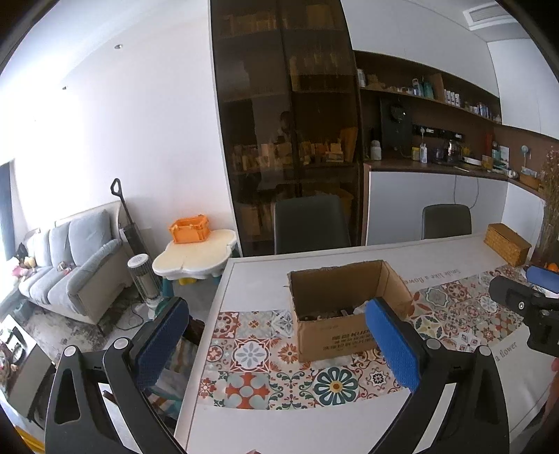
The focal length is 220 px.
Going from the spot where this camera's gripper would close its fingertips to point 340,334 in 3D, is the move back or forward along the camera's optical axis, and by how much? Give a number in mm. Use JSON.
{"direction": "forward", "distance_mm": 233}

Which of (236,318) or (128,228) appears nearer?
(236,318)

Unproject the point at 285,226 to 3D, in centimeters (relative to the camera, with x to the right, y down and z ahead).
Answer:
(4.2, -5.4, 108.7)

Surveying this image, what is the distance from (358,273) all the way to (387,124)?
4.467 ft

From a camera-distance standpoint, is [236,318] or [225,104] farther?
[225,104]

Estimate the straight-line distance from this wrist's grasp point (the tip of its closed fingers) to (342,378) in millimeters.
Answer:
370

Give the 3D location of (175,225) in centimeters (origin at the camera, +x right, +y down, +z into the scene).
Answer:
(-79.2, -9.1, 154.6)

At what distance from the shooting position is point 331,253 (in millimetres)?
807

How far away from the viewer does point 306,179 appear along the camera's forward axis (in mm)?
1343

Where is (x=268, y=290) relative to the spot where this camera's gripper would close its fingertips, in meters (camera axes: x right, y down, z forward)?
(-0.026, 0.129, 0.525)

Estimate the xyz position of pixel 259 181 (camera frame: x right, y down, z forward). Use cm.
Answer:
(-11.1, -35.4, 133.0)

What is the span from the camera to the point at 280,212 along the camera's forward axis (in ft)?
3.547

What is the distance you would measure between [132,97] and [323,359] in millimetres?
2221

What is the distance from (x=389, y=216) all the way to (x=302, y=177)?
0.609 m

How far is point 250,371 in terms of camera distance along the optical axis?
0.402 metres

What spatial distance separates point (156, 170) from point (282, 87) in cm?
123.7

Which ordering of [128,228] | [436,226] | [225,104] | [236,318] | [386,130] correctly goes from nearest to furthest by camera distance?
1. [236,318]
2. [436,226]
3. [225,104]
4. [386,130]
5. [128,228]

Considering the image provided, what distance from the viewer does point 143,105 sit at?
1.319 metres

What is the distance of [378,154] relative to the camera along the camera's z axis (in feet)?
4.165

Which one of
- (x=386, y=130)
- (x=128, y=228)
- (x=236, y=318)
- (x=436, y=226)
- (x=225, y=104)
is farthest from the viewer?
(x=128, y=228)

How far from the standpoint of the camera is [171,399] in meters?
0.346

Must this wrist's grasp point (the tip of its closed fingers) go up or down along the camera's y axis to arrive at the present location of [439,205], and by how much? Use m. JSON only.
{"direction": "up", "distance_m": 0.187}

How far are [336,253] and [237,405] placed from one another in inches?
24.88

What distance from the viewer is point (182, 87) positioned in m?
1.284

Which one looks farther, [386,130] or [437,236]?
[386,130]

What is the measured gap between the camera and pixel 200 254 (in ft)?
4.620

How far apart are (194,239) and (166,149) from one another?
793 millimetres
